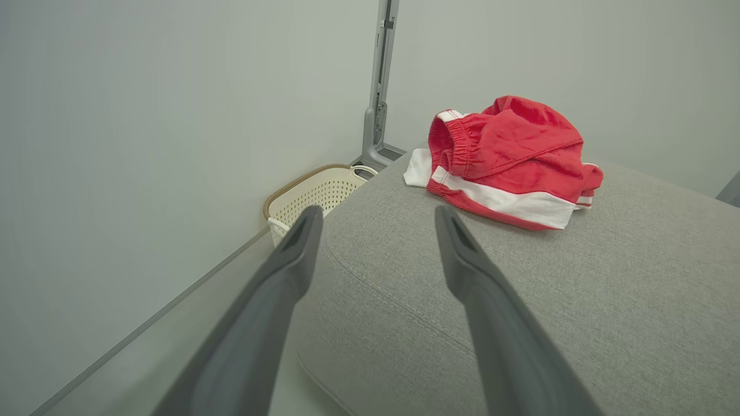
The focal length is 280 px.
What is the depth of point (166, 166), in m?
0.42
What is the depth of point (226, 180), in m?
0.53
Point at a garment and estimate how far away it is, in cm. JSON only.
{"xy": [499, 165], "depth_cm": 31.6}
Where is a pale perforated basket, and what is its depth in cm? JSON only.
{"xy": [322, 188], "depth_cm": 79.5}
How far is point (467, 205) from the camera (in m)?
0.32
